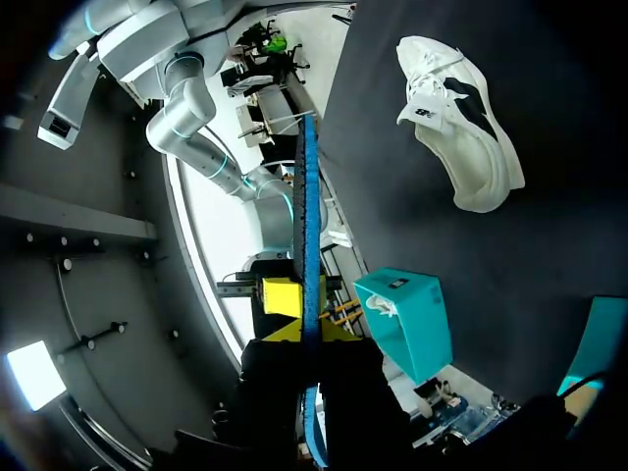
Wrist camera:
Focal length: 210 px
Estimate how far from the lens the shoe seen at [461, 118] is. 15.6 cm
What is the depth value of pixel [216, 365]? 281.1 cm
Does the gap between the lens and pixel [209, 399] exceed 100 cm? Yes
How far is pixel [409, 179] from me, looking through this camera? 43.4 cm
